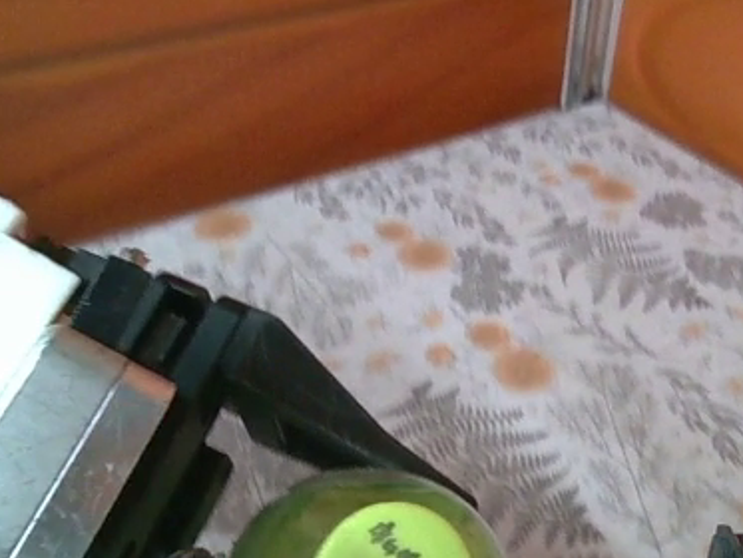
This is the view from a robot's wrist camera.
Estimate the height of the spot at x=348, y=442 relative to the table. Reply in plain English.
Its height is 0.212 metres.
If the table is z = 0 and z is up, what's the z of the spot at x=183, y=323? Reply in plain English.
It's 0.234 metres up.
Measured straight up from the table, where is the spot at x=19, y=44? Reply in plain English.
Its height is 0.142 metres.
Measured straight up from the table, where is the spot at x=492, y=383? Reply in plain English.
Its height is 0.000 metres.
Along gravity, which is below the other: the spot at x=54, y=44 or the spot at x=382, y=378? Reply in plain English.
The spot at x=382, y=378 is lower.
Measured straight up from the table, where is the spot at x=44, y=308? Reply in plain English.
Its height is 0.277 metres.
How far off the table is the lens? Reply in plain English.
The camera is at 0.363 metres.
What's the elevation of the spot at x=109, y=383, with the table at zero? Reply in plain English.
Its height is 0.273 metres.
